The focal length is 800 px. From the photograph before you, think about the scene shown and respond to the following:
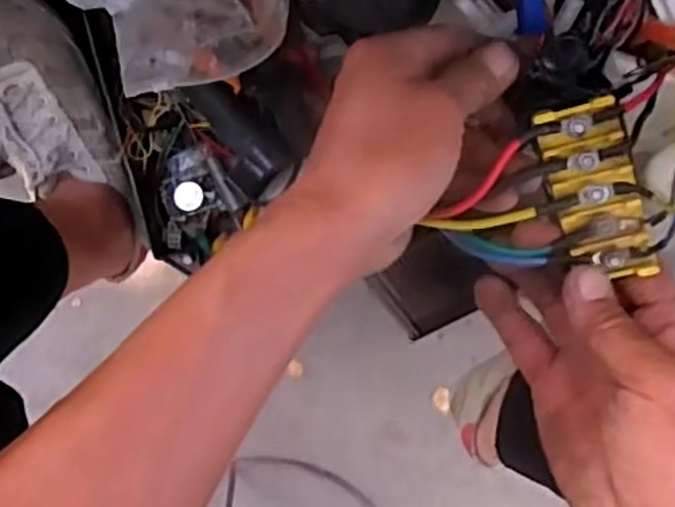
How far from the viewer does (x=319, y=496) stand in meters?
0.941

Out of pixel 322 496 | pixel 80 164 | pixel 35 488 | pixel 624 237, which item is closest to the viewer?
pixel 35 488

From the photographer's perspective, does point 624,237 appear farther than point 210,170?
No

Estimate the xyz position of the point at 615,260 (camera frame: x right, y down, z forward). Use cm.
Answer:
(12.7, 0.2, 37.7)

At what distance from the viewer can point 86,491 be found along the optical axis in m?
0.276

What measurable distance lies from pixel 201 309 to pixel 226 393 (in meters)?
0.032

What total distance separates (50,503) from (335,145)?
0.551 ft

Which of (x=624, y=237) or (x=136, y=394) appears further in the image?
(x=624, y=237)

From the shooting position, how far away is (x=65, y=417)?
0.285 meters

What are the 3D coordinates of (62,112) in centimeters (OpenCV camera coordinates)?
(-22.3, -11.5, 62.3)

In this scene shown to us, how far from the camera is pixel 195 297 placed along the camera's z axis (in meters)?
0.305

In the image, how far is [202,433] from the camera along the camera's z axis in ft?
0.980

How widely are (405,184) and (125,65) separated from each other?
0.297 metres

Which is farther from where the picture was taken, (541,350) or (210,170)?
(210,170)

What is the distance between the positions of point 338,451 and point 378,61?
0.671 meters

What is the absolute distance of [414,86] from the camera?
0.337 m

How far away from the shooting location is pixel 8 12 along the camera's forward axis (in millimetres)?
593

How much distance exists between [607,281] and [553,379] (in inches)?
2.19

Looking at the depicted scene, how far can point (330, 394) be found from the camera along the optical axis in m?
0.938

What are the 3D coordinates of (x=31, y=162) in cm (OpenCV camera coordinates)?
(-24.9, -7.5, 63.0)

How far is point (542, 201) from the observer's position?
378 mm

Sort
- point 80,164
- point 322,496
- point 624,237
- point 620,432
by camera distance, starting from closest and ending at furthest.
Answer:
point 620,432, point 624,237, point 80,164, point 322,496

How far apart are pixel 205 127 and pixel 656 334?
0.414 meters
